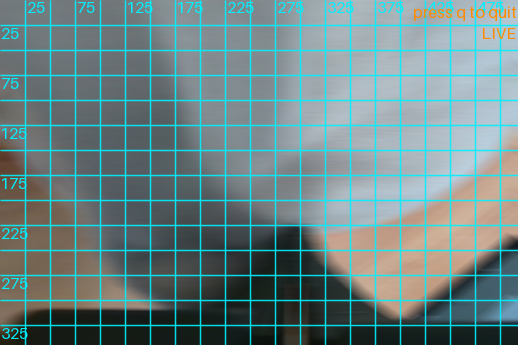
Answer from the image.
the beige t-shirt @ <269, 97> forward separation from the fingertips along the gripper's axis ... 1.3 centimetres
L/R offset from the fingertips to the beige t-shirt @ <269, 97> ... 0.8 centimetres to the left
